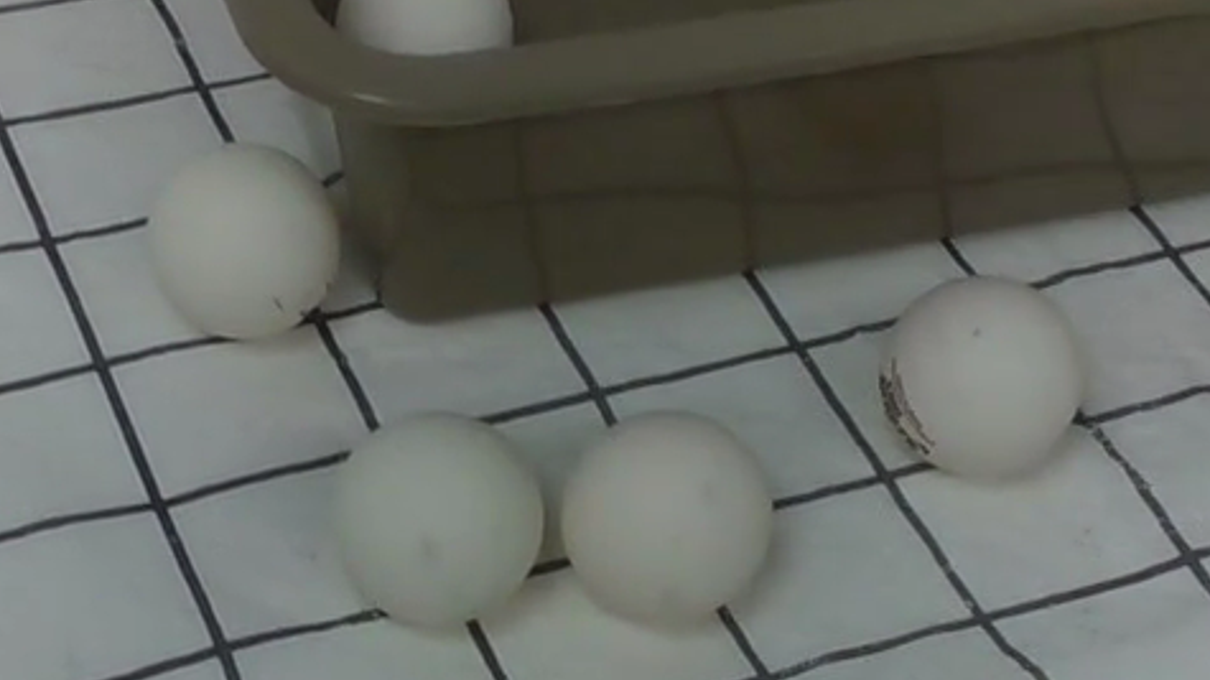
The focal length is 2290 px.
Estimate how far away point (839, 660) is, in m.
0.445
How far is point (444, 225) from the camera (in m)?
0.457
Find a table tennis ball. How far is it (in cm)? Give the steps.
Pixel: (668, 505)
Edge pixels: (666, 413), (666, 627)
Size in pixels = 627 − 413 = 214 px
Actual size ≈ 4.1 cm
Distance from the camera = focal length × actual size / size in pixels = 2290 × 4.1 / 214 = 43.9 cm
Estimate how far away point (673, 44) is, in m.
0.416
